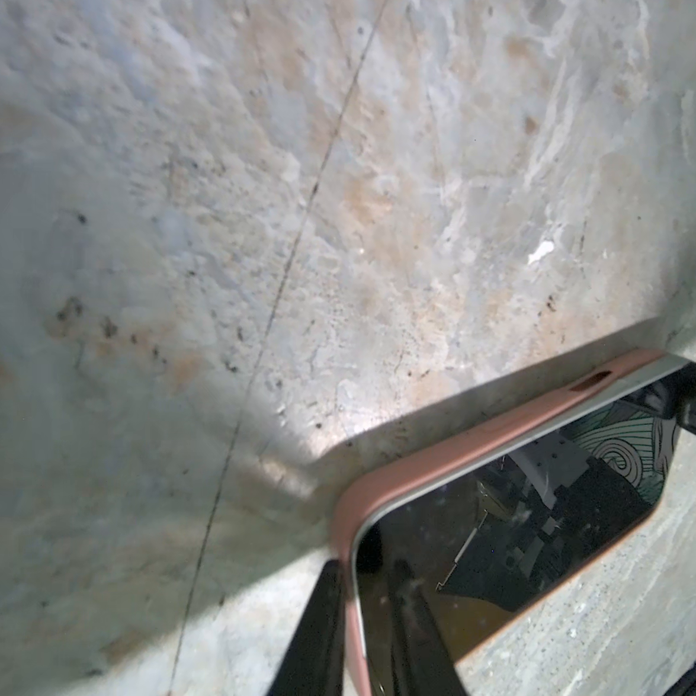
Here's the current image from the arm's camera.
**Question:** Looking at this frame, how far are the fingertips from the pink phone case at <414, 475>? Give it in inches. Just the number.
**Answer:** 1.0

